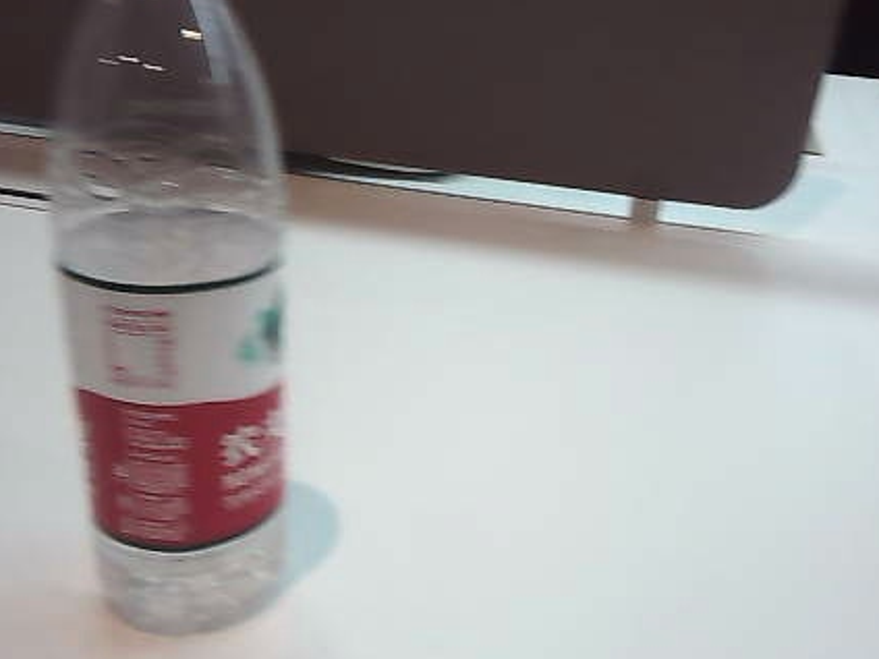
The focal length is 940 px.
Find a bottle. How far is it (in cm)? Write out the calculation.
Pixel: (171, 278)
Edges: (56, 264), (283, 249)
Apparent size = sqrt((283 - 56)^2 + (264 - 249)^2) = 227 px
True size: about 6.3 cm
Depth = focal length * true size / apparent size = 940 * 6.3 / 227 = 26.1 cm
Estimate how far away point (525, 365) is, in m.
0.503
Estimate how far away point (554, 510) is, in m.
0.391
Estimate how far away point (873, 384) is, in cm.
51.1
